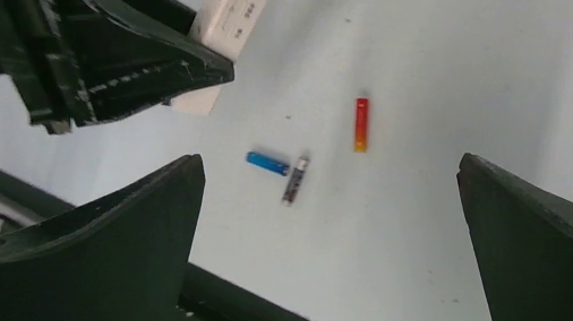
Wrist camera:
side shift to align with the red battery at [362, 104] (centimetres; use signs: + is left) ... -2.5
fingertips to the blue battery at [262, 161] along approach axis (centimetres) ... 13.5
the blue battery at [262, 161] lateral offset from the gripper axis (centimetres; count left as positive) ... 6.2
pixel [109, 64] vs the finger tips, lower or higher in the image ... higher
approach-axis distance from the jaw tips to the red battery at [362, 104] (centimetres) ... 14.9
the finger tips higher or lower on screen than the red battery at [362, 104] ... lower
